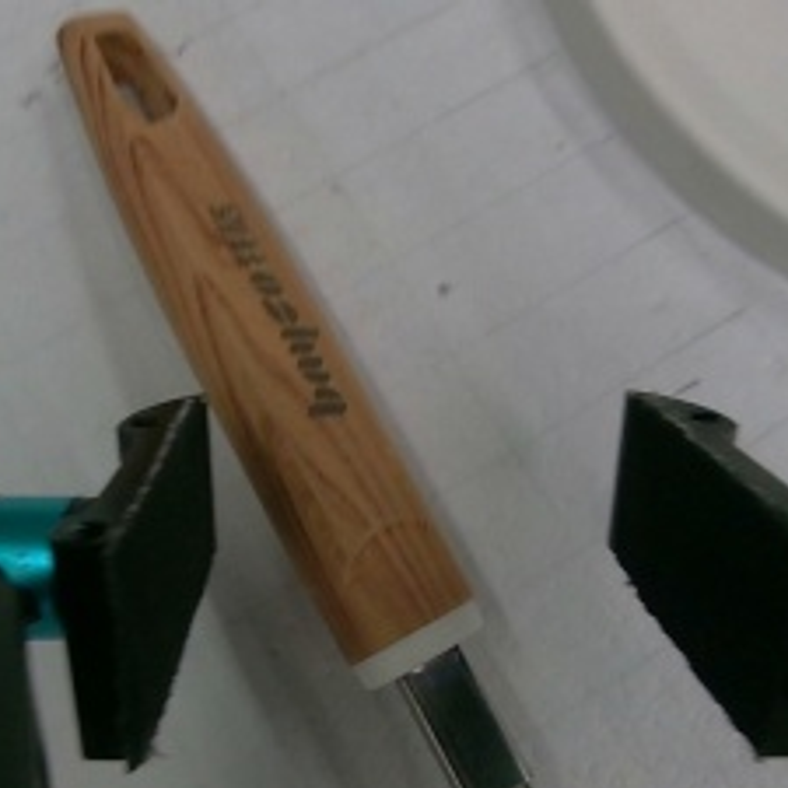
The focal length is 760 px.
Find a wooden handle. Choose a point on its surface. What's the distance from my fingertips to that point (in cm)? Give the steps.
Where the fingertips would meet: pixel (395, 464), depth ≈ 11.2 cm
Wooden handle: pixel (344, 502), depth ≈ 10.3 cm
Ahead = object depth − fingertip depth = 10.3 − 11.2 = -0.9 cm
Right of the fingertips ≈ -0.8 cm
Down from the fingertips ≈ 0.5 cm
Distance = √(ahead² + right² + down²) = √((-0.9)² + (-0.8)² + 0.5²) = 1.3 cm
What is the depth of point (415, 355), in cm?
13.2
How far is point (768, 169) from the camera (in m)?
0.125
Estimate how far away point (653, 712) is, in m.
0.120
